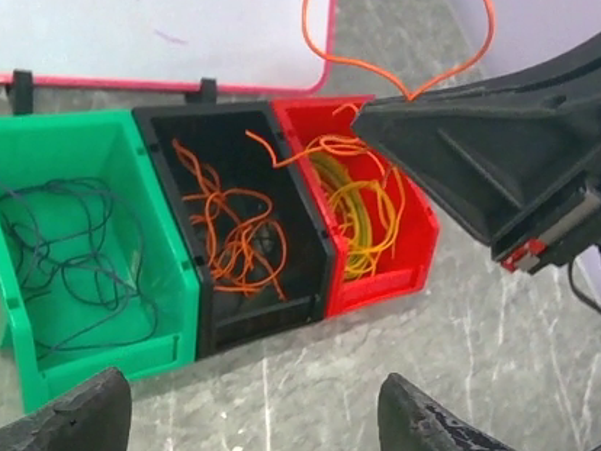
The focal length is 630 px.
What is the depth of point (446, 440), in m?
0.100
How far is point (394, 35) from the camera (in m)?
0.756
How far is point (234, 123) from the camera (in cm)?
49.8
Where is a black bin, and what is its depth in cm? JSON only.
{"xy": [240, 318], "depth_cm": 46.3}
